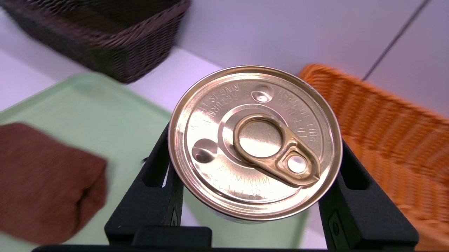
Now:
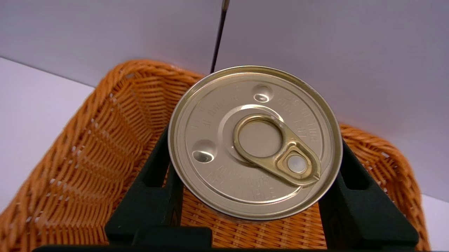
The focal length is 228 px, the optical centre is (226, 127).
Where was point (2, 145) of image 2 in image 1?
hidden
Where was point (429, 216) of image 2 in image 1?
out of view
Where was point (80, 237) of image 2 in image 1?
hidden
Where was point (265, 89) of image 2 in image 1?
moved
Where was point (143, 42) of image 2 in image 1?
[326, 54]
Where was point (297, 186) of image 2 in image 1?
moved
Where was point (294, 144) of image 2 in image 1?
moved
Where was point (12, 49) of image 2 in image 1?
[219, 55]
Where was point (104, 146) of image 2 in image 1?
hidden
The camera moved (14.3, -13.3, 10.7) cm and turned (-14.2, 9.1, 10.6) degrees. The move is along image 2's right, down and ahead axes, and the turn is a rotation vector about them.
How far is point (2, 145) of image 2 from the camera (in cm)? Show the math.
Match in image 1: hidden, so can't triangulate
Estimated depth: about 23.8 cm
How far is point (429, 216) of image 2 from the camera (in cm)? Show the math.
Match in image 1: out of view, so can't triangulate
Estimated depth: about 29.7 cm
